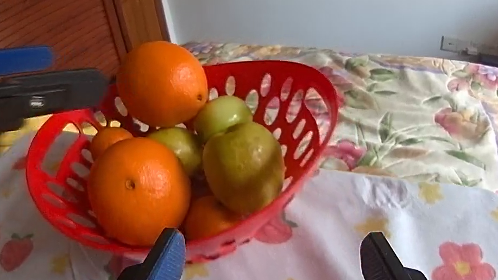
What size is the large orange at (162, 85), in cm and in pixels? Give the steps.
Actual span ~ 7.5 cm
Edges: (142, 122), (183, 48)
Span in pixels = sqrt((183 - 142)**2 + (122 - 48)**2) = 85 px
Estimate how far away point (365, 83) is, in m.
0.984
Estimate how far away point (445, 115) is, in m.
0.828
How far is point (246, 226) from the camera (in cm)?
16.9
